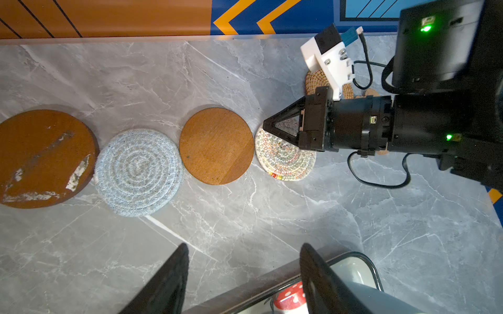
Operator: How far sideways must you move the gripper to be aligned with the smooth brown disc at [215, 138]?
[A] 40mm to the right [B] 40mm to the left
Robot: B
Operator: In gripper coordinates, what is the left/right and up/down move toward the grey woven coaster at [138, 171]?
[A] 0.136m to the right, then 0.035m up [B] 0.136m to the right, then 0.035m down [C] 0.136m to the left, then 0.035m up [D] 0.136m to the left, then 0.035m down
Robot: D
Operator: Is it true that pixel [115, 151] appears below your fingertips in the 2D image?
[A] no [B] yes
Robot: A
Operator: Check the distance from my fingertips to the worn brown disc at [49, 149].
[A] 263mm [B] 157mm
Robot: A
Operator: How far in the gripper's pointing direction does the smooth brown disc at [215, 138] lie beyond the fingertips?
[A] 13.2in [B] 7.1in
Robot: B
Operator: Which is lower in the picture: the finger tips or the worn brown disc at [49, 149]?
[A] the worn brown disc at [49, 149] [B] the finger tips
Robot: B
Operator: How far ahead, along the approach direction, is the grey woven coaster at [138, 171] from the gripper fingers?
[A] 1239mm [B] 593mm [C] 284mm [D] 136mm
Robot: D
